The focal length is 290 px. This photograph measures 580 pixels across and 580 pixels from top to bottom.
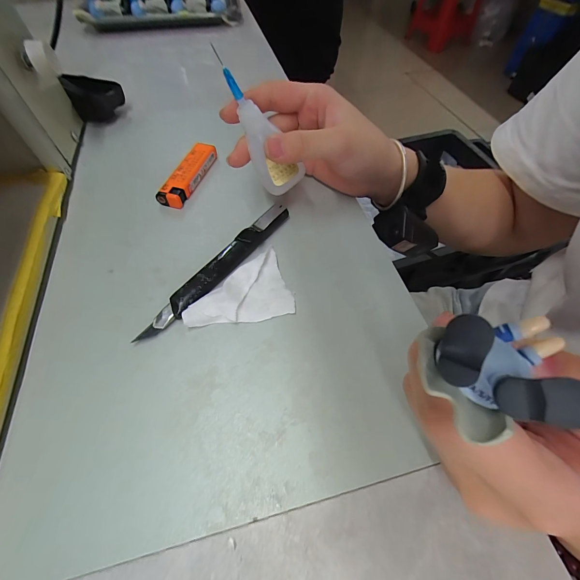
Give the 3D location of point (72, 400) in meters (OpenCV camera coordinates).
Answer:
(-0.128, 0.065, 0.173)

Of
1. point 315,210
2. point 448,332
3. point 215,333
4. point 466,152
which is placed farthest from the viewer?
point 466,152

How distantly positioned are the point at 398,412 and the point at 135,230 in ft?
0.78

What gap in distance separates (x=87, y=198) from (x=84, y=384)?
7.11 inches

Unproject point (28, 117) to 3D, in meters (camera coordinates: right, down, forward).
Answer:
(-0.211, -0.139, 0.237)

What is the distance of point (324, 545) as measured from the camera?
0.450ft

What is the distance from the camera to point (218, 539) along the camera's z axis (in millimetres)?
139

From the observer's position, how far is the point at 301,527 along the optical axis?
0.462 ft

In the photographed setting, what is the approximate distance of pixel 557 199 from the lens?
0.25 metres

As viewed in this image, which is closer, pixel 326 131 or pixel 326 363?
pixel 326 363

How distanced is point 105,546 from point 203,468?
5.2cm

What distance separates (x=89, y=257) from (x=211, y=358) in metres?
0.13

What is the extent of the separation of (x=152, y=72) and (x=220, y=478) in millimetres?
657

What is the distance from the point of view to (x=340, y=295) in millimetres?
209

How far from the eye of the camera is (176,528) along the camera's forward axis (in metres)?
0.14

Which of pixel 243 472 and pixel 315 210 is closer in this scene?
pixel 243 472

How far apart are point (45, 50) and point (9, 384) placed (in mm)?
260

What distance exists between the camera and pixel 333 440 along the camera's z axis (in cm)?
16.1

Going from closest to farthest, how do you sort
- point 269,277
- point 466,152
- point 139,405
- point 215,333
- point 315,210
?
point 139,405, point 215,333, point 269,277, point 315,210, point 466,152

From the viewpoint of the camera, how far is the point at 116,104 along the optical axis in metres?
0.33

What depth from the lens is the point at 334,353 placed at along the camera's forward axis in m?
0.19

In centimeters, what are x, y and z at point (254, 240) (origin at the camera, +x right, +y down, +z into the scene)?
(-2.8, -3.8, 22.8)

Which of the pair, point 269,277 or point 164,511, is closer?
point 164,511
